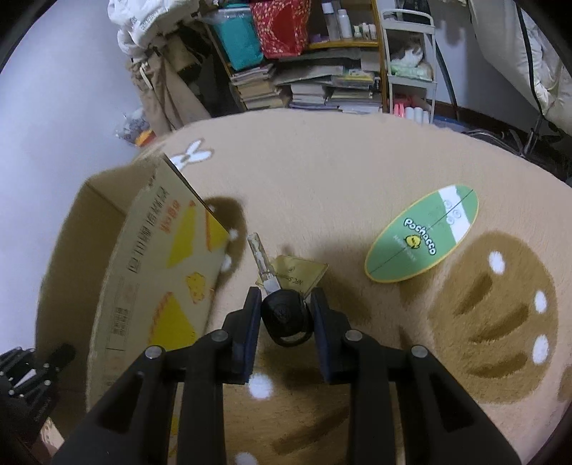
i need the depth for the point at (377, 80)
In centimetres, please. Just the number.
66.1
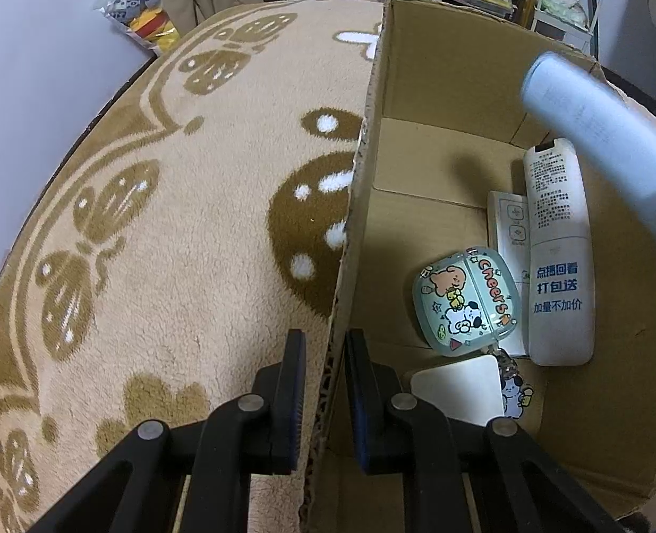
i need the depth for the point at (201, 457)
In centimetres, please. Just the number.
5.8
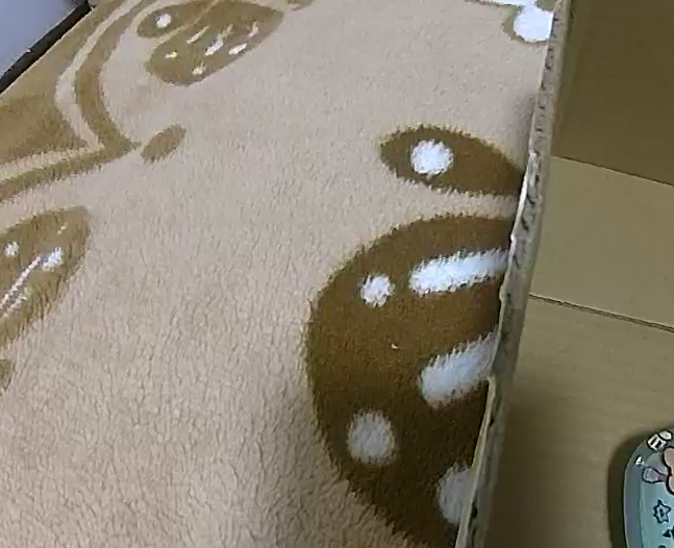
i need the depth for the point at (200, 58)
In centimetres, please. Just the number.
33.8
